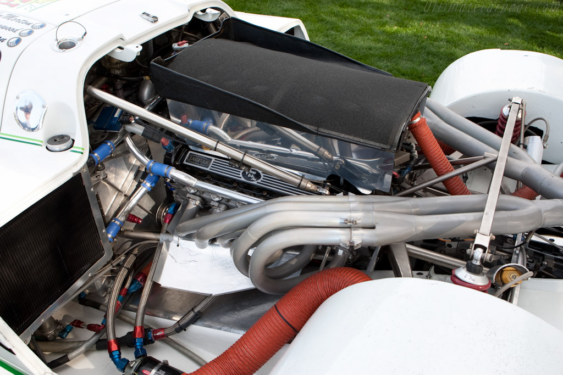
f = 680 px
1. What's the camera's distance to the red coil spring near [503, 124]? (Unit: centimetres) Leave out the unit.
254.0
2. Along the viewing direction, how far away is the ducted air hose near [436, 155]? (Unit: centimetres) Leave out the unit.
218.4
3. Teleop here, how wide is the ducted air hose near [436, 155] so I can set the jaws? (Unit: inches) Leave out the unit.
2.1
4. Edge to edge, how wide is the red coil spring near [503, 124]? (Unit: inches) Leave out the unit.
4.4
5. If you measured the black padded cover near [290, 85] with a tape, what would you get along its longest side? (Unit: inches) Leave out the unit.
33.0
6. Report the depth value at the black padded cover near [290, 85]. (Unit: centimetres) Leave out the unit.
214.9
